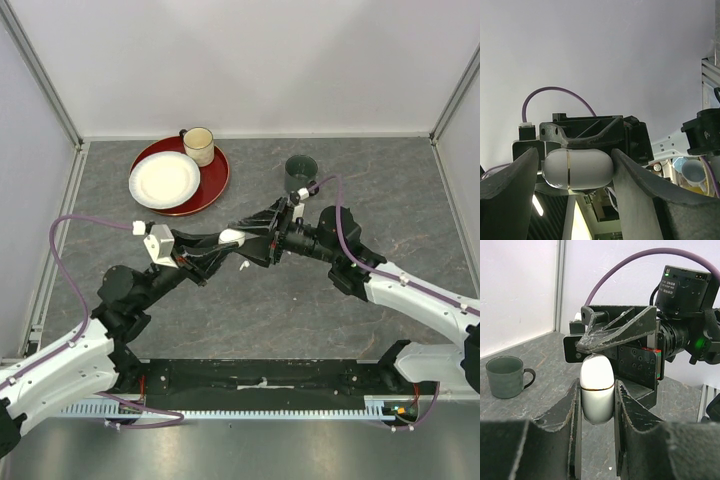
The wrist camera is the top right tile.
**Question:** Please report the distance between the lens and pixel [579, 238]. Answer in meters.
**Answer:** 4.441 meters

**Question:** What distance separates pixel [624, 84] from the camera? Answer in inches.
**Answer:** 28.1 inches

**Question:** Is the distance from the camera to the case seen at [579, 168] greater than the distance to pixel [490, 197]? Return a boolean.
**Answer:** True

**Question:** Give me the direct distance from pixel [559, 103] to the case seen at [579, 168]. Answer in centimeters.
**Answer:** 63.3 centimeters

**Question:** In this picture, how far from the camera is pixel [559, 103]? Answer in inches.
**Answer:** 29.1 inches

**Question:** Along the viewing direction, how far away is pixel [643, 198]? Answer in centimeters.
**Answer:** 7.2 centimeters

